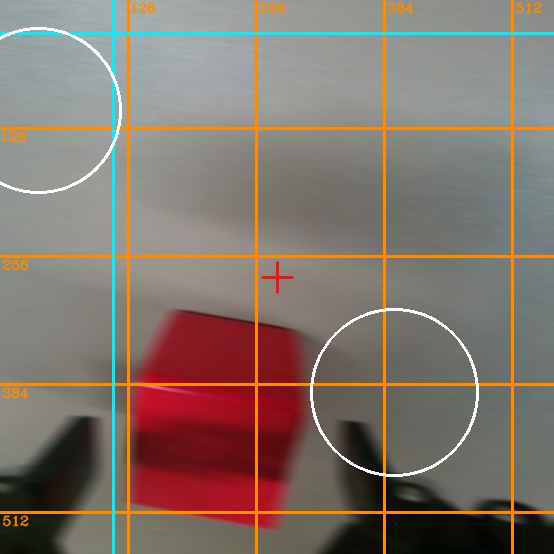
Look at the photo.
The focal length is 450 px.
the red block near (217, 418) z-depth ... 12.7 cm
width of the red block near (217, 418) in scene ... 4.8 cm
